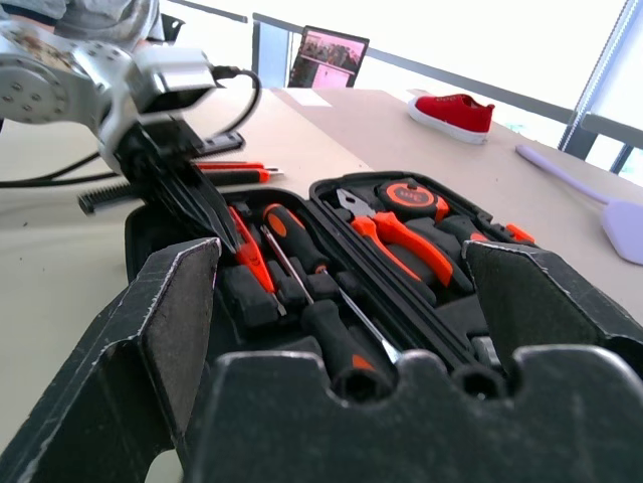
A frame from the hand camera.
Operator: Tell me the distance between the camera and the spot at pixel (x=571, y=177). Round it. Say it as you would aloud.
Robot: fifty-three centimetres
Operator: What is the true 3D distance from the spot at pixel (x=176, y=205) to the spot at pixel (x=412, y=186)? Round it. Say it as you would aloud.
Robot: twenty-two centimetres
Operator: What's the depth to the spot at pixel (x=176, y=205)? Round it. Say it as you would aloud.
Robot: twenty-seven centimetres
